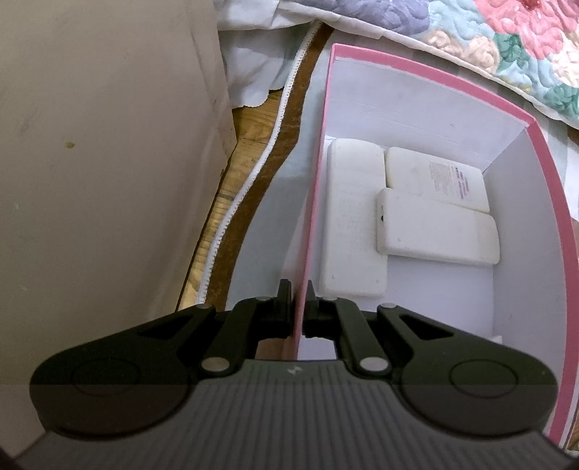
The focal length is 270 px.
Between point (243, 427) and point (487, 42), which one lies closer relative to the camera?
point (243, 427)

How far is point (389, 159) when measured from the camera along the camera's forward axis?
0.236 metres

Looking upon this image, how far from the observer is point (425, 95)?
18.7 centimetres

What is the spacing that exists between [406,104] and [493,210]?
0.503ft

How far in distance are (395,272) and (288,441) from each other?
0.197 meters

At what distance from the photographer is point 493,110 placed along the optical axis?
0.174 metres

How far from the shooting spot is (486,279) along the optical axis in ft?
0.719

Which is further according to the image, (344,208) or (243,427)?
(344,208)

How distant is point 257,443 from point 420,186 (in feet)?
0.797

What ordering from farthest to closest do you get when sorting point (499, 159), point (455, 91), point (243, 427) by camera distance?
point (499, 159), point (455, 91), point (243, 427)

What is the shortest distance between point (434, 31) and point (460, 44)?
3.5 centimetres

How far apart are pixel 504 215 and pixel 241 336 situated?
279 mm

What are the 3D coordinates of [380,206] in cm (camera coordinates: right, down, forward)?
(7.5, -1.6, 21.6)

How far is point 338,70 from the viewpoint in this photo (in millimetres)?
188

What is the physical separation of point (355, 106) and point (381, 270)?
0.142 m

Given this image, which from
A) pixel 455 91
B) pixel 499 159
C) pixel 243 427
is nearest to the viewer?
pixel 243 427

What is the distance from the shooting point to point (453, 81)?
16.1cm

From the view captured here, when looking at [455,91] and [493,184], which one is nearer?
[455,91]

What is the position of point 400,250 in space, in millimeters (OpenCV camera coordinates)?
(88, 19, 204)

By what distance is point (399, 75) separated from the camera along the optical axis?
177 mm

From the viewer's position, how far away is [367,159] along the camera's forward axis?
0.234 m

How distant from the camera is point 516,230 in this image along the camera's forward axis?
19.8cm

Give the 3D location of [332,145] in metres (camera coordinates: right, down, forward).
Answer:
(0.039, -0.075, 0.241)
